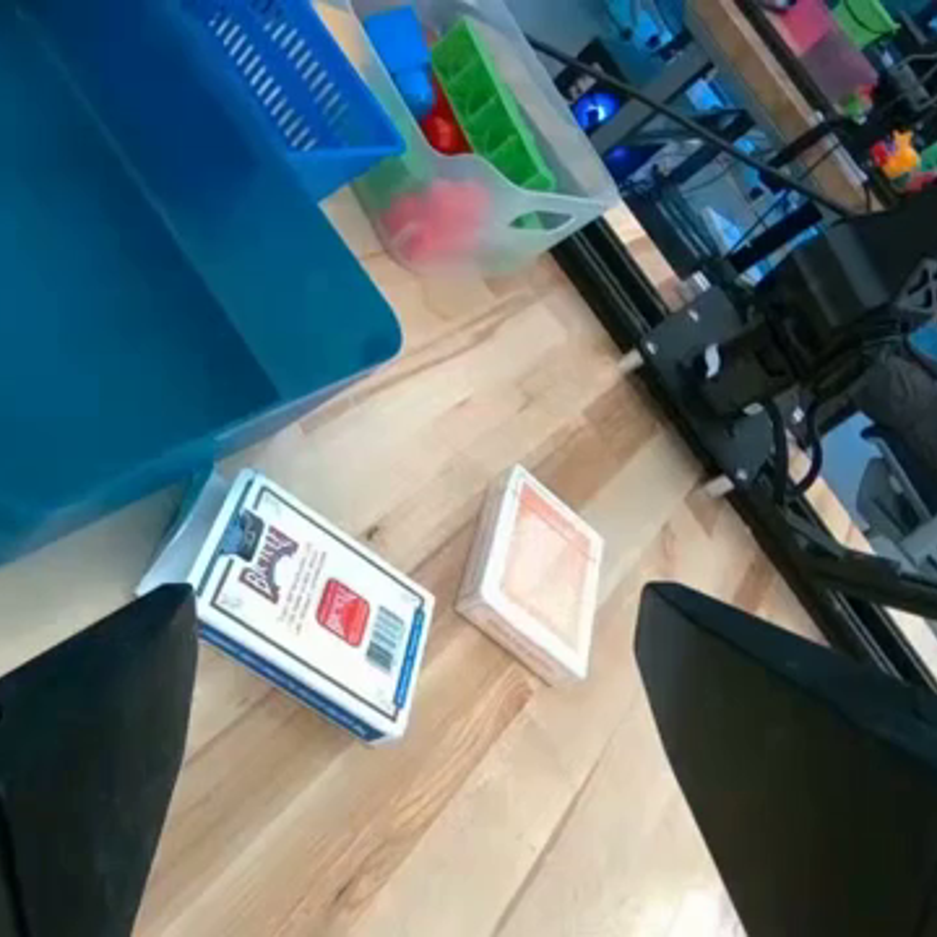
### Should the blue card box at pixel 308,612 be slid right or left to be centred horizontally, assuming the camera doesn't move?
right

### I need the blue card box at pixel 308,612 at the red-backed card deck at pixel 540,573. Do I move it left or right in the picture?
right

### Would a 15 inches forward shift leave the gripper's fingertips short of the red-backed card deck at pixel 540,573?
no

